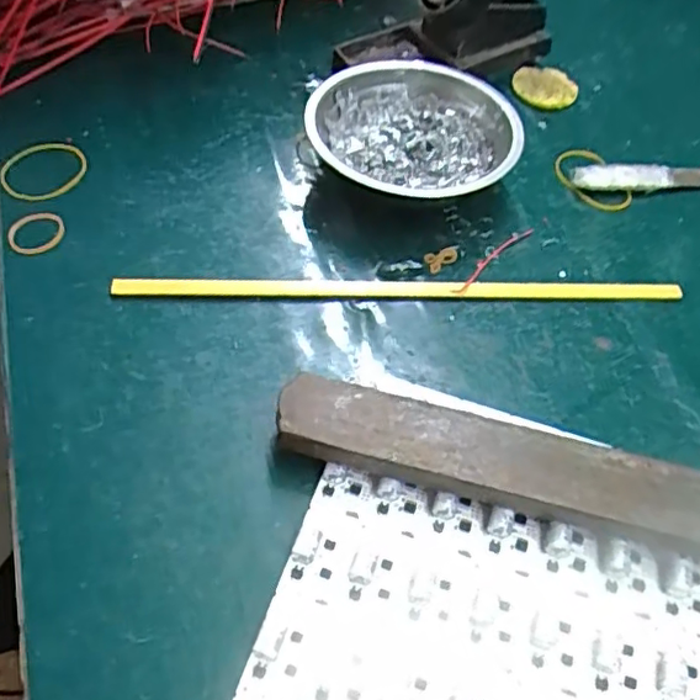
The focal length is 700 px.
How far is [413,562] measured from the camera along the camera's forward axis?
0.976ft

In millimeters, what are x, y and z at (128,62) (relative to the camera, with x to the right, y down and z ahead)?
(-161, -209, 507)

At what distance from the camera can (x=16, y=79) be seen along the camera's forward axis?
0.477 metres

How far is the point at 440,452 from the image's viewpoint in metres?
0.301

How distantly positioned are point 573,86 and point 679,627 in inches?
15.32

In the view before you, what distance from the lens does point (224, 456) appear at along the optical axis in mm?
321

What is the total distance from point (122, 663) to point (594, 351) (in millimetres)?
271

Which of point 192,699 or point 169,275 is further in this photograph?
point 169,275

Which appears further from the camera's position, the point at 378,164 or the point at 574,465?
the point at 378,164

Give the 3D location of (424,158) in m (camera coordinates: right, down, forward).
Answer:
(0.048, -0.123, 0.449)

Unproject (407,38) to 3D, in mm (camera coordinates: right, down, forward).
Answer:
(44, -236, 530)

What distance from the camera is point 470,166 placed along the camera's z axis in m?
0.443

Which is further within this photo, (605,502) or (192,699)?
(605,502)

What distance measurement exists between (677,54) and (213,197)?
1.300 ft

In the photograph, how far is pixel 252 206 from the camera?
0.423 m

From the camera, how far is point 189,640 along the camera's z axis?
273mm

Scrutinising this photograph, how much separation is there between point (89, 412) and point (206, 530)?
0.085 metres

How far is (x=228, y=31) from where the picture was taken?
0.527 meters

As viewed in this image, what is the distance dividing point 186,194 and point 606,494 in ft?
0.959

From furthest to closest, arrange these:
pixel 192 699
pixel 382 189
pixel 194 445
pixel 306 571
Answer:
1. pixel 382 189
2. pixel 194 445
3. pixel 306 571
4. pixel 192 699

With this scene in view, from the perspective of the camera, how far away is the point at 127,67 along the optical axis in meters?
0.506

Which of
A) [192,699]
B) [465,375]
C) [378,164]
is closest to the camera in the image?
[192,699]

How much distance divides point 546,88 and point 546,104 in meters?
0.018
